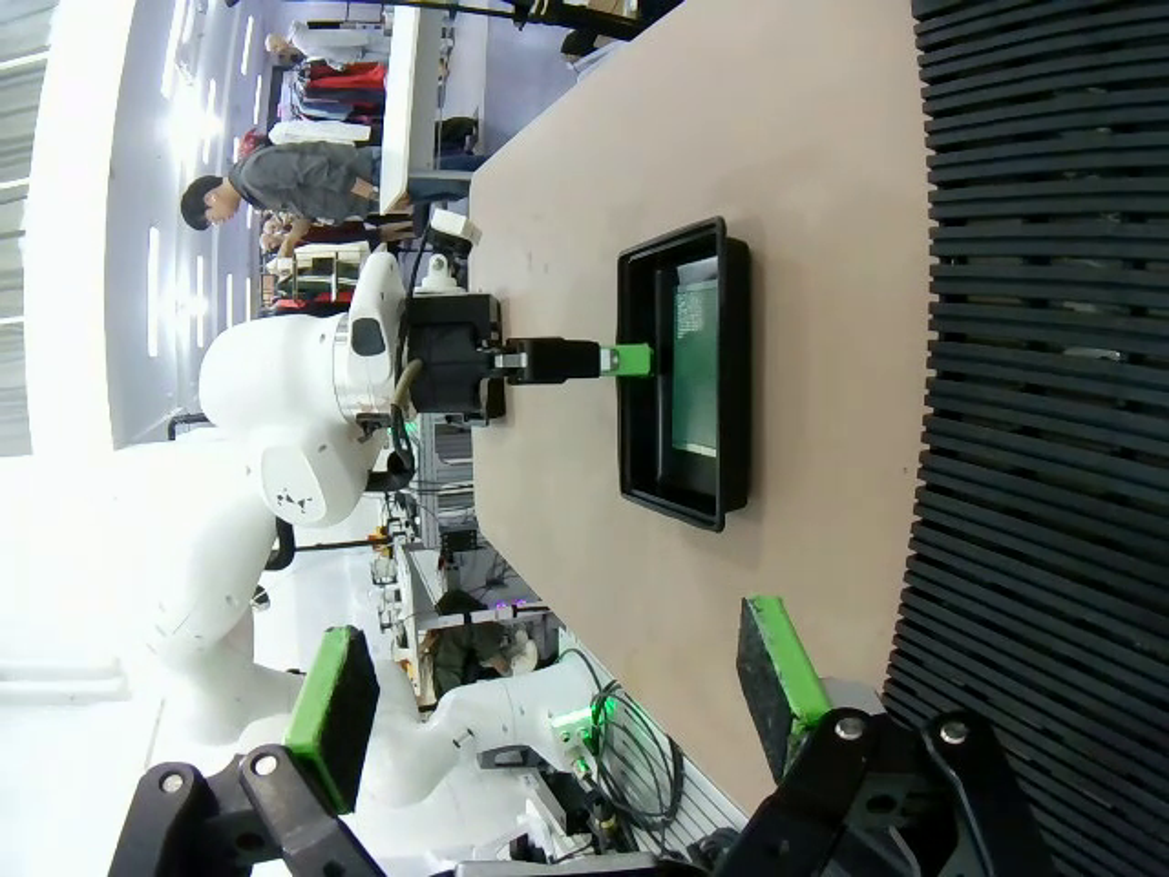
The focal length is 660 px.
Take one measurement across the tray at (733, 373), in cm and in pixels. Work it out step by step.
True size ~ 19.6 cm
Edges: (684, 227), (684, 521)
Size in the image = 521 - 227 = 294 px
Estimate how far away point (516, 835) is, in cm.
124.0
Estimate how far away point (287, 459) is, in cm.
46.5
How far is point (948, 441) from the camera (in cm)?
24.7
